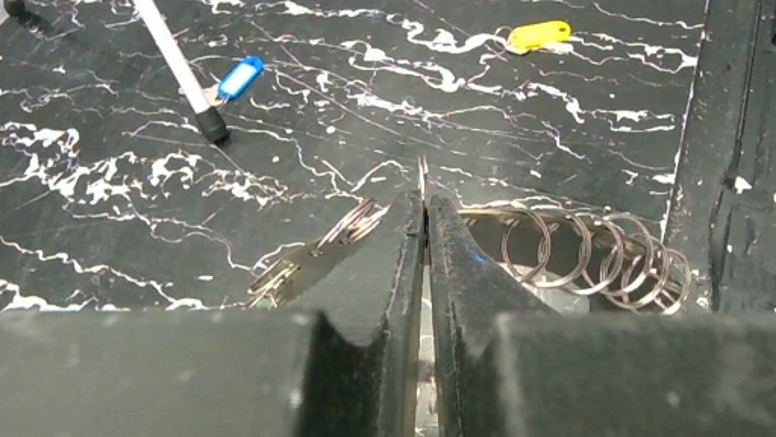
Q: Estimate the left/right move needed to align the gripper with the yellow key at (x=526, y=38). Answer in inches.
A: right: 3.1
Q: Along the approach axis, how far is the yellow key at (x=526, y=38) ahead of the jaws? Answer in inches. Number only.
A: 11.5
